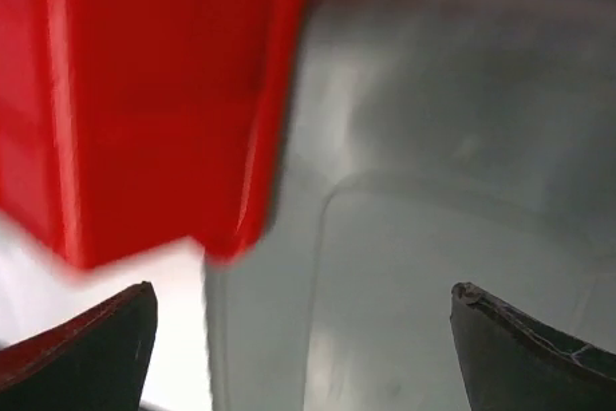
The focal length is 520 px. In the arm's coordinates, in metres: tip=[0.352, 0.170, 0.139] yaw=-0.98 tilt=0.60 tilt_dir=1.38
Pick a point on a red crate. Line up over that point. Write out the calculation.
Red crate: pixel (87, 64)
Where the gripper would land: (375, 211)
Error right in the image: about -0.061 m
Error up in the image: about 0.059 m
Image right, in the arm's axes = (cos(yaw), sin(yaw)) = (cos(-0.98), sin(-0.98)) = (0.557, -0.830)
Image up, in the arm's axes = (-sin(yaw), cos(yaw)) = (0.830, 0.557)
Move = error right * image right + error up * image up = -0.061 * (0.557, -0.830) + 0.059 * (0.830, 0.557) = (0.015, 0.083) m
Target = tip + move = (0.352, 0.170) + (0.015, 0.083) = (0.367, 0.253) m
Distance to move = sqrt(0.015^2 + 0.083^2) = 0.084 m
Lined up already (within 0.02 m)? 0.084 >= 0.02, so no
